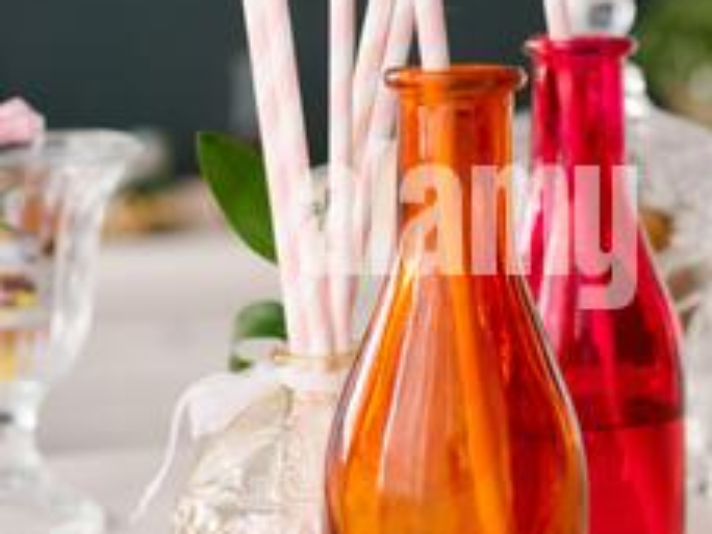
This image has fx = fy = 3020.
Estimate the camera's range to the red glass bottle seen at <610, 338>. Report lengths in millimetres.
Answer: 1001 mm
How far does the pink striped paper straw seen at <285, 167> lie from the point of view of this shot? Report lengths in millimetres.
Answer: 907 mm
